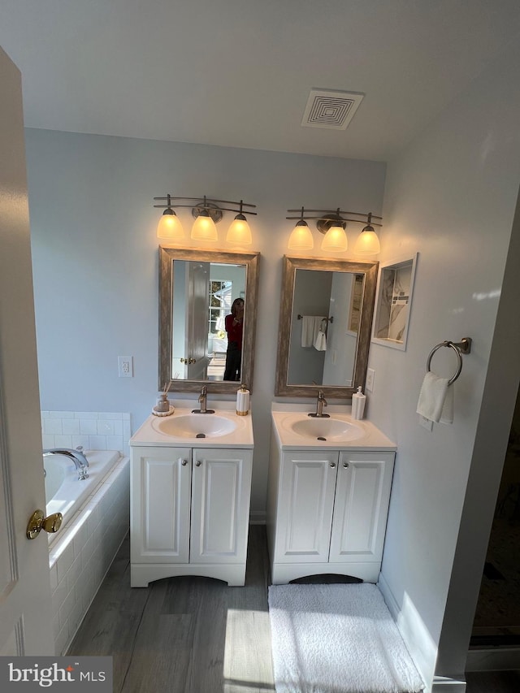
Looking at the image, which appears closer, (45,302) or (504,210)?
(504,210)

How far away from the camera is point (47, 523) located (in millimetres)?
742

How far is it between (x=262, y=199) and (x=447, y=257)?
108cm

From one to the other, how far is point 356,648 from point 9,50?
2.84 m

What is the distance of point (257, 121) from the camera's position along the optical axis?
1533 mm

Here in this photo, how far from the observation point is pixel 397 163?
173 centimetres

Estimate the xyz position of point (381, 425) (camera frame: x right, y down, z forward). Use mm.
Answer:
(701, 455, 1778)

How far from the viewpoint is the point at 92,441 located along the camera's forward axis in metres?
1.99

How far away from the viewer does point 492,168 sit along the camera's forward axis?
104 centimetres

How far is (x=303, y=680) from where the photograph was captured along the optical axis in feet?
4.11

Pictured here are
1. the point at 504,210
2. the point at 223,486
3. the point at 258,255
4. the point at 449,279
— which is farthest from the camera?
the point at 258,255

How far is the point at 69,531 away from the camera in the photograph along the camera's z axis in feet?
4.56

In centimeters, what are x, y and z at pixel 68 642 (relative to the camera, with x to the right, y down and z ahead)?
(-83, 128, 133)

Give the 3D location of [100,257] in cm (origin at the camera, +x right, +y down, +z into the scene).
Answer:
(-94, -52, 182)

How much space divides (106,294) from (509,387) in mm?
1994

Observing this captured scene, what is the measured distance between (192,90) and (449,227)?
4.08 feet

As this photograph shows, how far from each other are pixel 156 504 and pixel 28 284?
4.12ft

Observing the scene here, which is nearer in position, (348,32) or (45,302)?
(348,32)

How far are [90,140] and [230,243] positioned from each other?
957 mm

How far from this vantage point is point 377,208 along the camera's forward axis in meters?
1.88

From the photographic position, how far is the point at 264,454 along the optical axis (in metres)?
2.08

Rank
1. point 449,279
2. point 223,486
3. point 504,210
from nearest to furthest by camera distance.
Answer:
point 504,210 < point 449,279 < point 223,486

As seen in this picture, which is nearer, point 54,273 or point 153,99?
point 153,99
